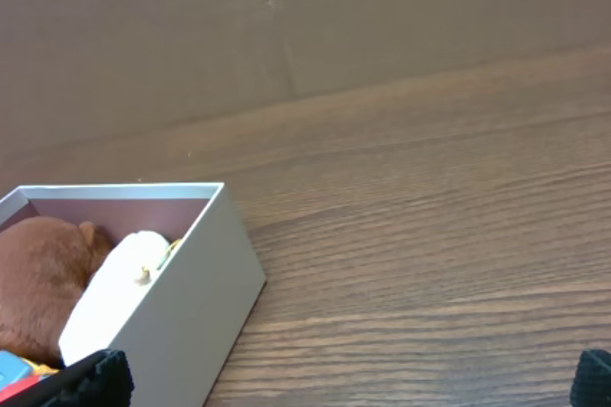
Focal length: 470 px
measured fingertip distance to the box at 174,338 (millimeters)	190
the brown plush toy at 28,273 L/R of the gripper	left
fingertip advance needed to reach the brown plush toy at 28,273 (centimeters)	18.1
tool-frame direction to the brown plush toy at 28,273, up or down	down
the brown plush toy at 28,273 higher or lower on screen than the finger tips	higher
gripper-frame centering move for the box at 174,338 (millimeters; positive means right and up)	[-95, -101]
